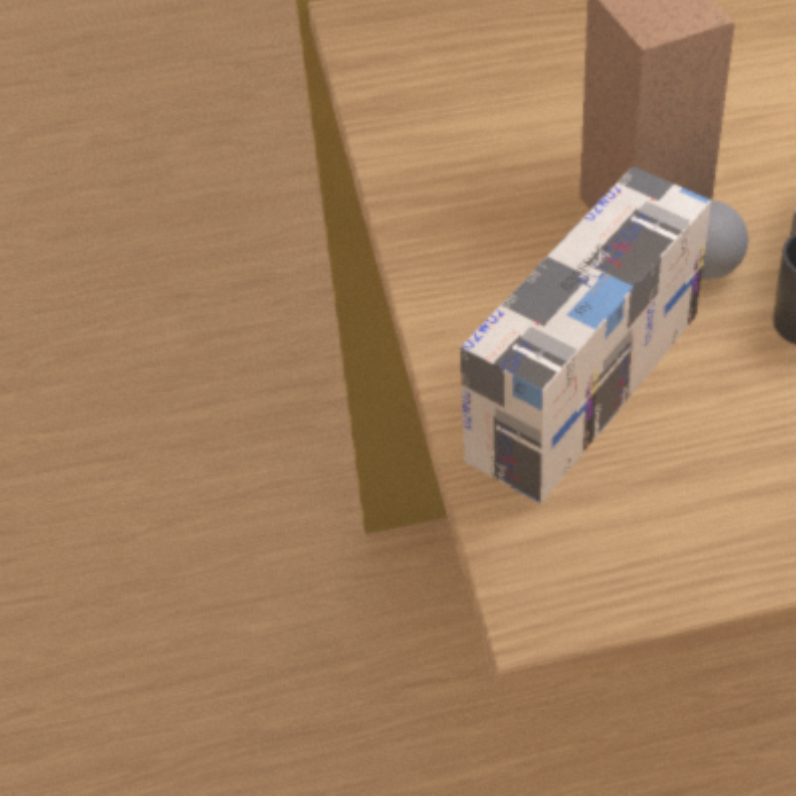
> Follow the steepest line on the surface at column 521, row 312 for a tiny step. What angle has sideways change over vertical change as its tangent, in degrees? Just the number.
90
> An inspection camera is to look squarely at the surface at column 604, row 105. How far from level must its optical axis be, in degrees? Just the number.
0
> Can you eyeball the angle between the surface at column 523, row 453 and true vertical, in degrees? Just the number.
0
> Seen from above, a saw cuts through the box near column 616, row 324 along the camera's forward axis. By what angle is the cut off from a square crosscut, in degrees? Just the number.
52
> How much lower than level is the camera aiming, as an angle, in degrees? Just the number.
50
